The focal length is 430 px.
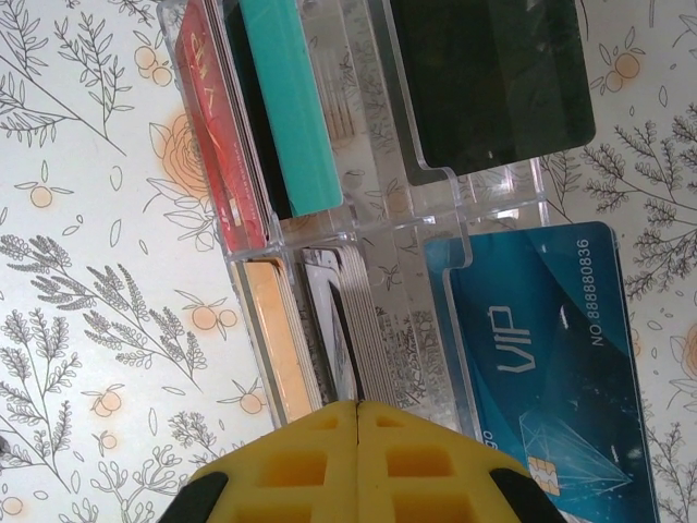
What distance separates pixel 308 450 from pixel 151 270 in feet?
0.506

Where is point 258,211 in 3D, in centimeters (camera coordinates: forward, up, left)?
(14.1, 1.6, 3.1)

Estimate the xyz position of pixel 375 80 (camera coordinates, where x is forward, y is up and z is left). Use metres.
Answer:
(0.195, 0.083, -0.011)

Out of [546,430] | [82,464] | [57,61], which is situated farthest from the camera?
[82,464]

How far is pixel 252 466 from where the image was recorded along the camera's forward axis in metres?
0.065

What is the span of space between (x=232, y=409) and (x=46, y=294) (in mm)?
101

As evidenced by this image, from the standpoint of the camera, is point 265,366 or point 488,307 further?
point 265,366

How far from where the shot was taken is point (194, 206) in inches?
7.66

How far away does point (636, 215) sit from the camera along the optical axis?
0.215m

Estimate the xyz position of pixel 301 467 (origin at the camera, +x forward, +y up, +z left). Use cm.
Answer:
(7.1, -3.5, 0.9)

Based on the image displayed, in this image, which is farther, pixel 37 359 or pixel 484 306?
pixel 37 359

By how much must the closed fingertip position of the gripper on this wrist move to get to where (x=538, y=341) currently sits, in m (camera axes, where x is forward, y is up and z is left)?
(0.024, 0.013, -0.051)

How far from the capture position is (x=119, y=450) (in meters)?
0.204

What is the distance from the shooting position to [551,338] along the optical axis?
115mm

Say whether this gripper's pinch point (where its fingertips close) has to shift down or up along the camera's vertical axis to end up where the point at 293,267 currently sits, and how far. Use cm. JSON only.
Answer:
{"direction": "up", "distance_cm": 3.4}

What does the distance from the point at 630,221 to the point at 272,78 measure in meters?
0.190

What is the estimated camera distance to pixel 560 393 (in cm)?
11.7

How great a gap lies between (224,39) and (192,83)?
0.042m

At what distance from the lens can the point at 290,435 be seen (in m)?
0.075

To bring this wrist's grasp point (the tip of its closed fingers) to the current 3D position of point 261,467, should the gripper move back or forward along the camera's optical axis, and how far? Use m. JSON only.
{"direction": "back", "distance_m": 0.027}

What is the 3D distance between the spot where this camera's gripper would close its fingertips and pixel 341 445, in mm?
23

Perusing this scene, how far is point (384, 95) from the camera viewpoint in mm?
196

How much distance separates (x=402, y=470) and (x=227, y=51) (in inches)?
5.07

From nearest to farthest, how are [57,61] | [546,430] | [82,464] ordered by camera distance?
[546,430]
[57,61]
[82,464]

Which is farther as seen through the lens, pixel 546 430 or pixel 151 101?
pixel 151 101

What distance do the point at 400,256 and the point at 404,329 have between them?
1.42 inches

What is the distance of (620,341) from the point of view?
10.3cm
